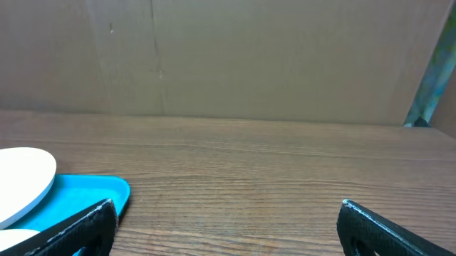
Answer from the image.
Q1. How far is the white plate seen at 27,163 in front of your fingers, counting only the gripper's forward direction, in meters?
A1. Around 0.243m.

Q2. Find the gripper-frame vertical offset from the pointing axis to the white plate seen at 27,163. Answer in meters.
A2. Down by 0.139m.

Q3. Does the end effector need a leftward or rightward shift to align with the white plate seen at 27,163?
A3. Left.

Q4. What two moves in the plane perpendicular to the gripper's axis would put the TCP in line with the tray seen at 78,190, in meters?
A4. Left by 0.229m and down by 0.165m.

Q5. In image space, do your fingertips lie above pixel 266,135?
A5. No.

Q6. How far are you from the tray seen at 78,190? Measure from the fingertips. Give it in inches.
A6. Around 13.8in.

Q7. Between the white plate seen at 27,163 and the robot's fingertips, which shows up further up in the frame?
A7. The white plate seen at 27,163.

